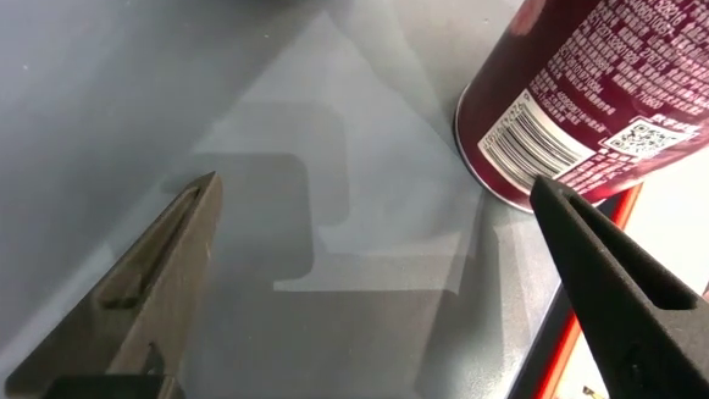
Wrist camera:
Prompt: Compared with point (144, 166), is point (696, 375) closer to the camera?
Response: yep

Prompt: When you look at this picture and think about how far things are from the camera, which would you say is nearer, point (150, 220) or point (620, 371)?
Response: point (620, 371)

Prompt: How far off is point (71, 129) from whoever took this picture? Round it.
Response: roughly 14 cm

Prompt: depth of point (387, 109)
Round it.
Response: roughly 15 cm

